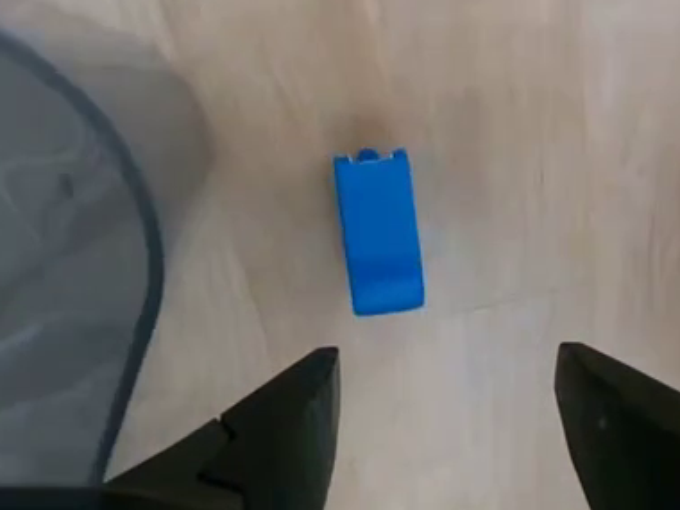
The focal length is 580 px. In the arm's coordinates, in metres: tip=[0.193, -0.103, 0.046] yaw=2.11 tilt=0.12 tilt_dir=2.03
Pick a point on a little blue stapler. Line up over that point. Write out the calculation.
Little blue stapler: pixel (378, 235)
Going straight down, the gripper lands at: (420, 303)
Offset right in the image ≈ -0.009 m
Offset up in the image ≈ 0.016 m
Image right, in the arm's axes = (cos(yaw), sin(yaw)) = (cos(2.11), sin(2.11)) = (-0.513, 0.858)
Image up, in the arm's axes = (-sin(yaw), cos(yaw)) = (-0.858, -0.513)
Move = offset right × image right + offset up × image up = -0.009 × (-0.513, 0.858) + 0.016 × (-0.858, -0.513) = (-0.009, -0.016) m
Goal = tip + move = (0.193, -0.103) + (-0.009, -0.016) = (0.184, -0.119) m
Length of the move = √((-0.009)² + (-0.016)²) = 0.018 m
Lined up before moving (within 0.02 m)? 0.018 < 0.02, so yes
